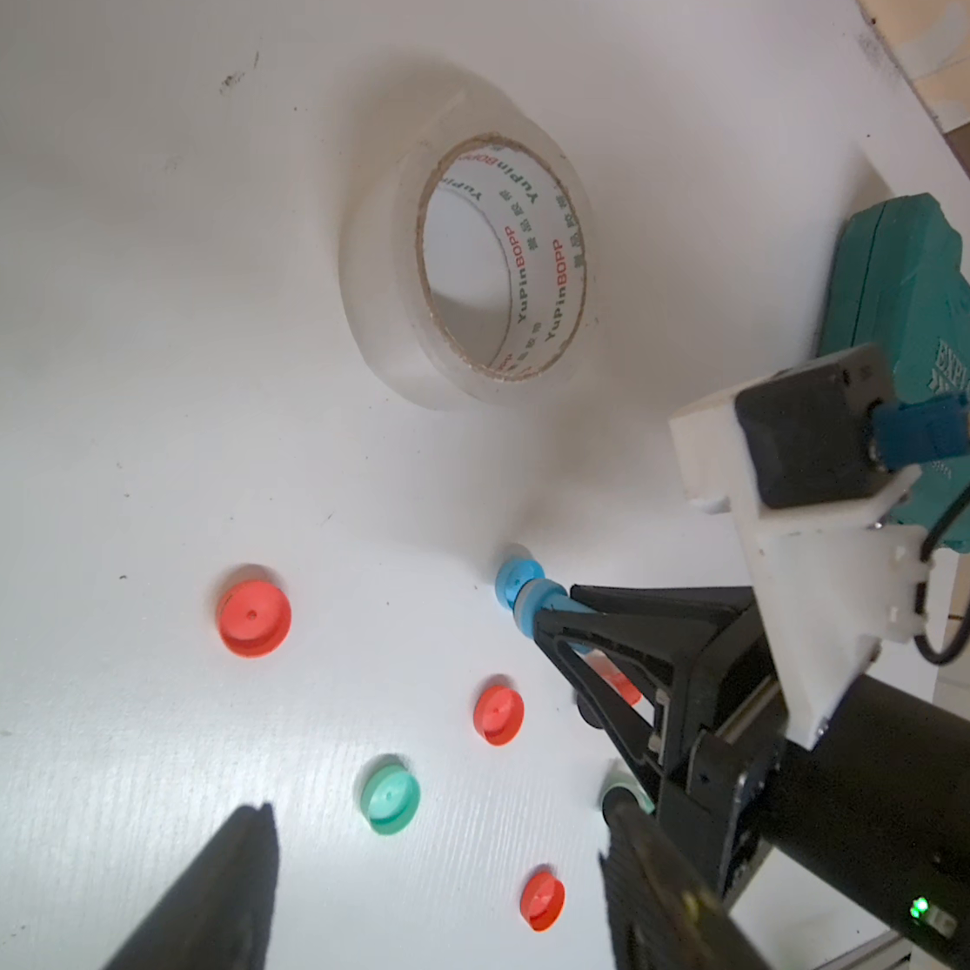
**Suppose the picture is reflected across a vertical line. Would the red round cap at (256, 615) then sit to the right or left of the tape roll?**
Right

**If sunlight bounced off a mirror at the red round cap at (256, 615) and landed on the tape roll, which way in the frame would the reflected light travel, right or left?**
Right

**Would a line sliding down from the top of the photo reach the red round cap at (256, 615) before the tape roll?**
No

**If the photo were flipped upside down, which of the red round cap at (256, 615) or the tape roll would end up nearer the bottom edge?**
The tape roll

